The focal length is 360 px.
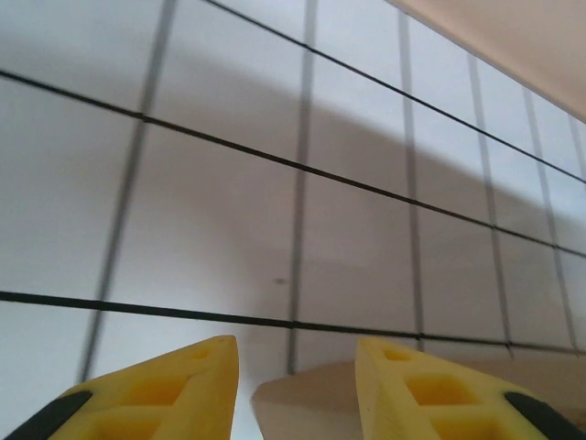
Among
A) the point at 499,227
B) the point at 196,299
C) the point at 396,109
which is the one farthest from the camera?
the point at 499,227

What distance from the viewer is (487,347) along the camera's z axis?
0.915 feet

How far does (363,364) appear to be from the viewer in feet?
0.276

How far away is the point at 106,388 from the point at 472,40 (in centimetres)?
47.2

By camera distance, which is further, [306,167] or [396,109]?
[396,109]

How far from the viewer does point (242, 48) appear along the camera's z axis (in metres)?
0.241

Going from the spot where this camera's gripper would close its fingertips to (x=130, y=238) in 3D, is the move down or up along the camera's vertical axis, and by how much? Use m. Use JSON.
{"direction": "up", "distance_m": 0.026}

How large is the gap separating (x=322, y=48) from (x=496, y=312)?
0.833 ft

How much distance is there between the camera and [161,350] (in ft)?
0.559

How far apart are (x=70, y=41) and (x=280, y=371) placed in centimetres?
20.7

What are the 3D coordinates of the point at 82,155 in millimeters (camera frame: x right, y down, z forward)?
(-102, -33, 176)

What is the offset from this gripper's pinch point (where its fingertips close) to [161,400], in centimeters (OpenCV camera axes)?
(-2.7, 0.2, -2.2)

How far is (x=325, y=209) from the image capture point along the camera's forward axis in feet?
0.783

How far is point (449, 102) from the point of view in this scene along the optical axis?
1.124ft

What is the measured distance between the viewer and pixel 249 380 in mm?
186

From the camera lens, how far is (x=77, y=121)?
179mm

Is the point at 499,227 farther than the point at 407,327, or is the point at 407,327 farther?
the point at 499,227

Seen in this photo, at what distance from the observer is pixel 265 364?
0.631 ft

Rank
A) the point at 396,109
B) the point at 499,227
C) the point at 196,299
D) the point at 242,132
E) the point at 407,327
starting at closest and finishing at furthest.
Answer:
the point at 196,299
the point at 242,132
the point at 407,327
the point at 396,109
the point at 499,227

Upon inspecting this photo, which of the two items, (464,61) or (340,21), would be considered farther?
(464,61)

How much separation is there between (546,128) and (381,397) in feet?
1.580

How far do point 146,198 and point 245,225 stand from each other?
0.180ft

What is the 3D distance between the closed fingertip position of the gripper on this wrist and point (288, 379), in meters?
0.115

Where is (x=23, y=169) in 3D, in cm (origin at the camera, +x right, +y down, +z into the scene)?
(-12.2, -2.4, 16.3)

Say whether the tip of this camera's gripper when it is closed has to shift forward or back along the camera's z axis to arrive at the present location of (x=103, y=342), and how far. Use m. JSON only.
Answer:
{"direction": "forward", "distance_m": 0.066}

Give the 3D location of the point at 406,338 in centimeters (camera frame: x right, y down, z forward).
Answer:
(7.7, 7.8, 24.3)

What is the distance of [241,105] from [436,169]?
6.91 inches
